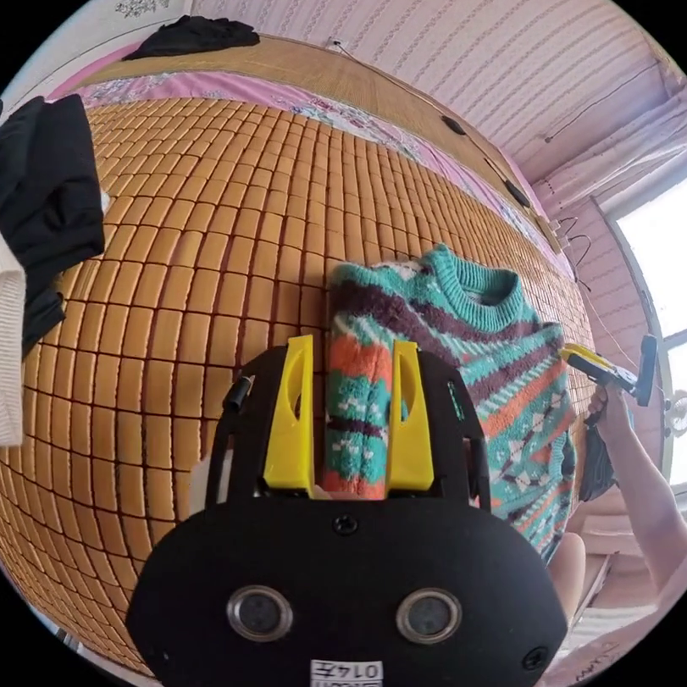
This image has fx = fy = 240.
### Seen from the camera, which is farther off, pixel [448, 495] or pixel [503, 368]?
Pixel [503, 368] is more distant.

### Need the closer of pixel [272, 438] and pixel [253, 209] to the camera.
Pixel [272, 438] sits closer.

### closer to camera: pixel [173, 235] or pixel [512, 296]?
Pixel [173, 235] sits closer.

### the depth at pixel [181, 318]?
The depth is 0.172 m.

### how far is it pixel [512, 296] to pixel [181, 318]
~0.429 m

